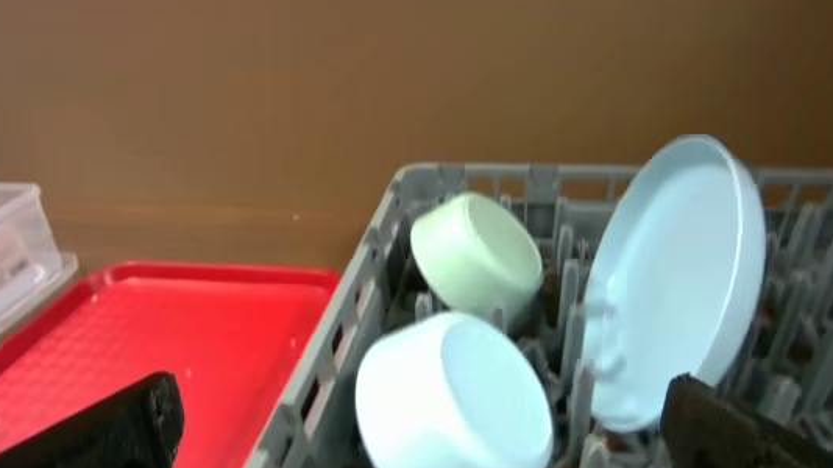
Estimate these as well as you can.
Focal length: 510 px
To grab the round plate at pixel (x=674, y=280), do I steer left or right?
Right, that's it.
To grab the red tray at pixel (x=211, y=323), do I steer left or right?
Left, that's it.
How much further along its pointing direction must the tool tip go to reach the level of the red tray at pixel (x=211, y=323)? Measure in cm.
The red tray at pixel (x=211, y=323): 32.0 centimetres.
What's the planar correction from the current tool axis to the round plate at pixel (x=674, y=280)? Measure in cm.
Move 16.7 centimetres to the right and 10.9 centimetres down.
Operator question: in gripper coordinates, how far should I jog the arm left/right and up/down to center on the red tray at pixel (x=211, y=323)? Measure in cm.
The in-plane displacement from the gripper axis to the red tray at pixel (x=211, y=323) amounts to 20.3 centimetres to the left and 22.3 centimetres down.
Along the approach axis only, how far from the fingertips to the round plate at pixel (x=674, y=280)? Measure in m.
That'd be 0.218 metres.
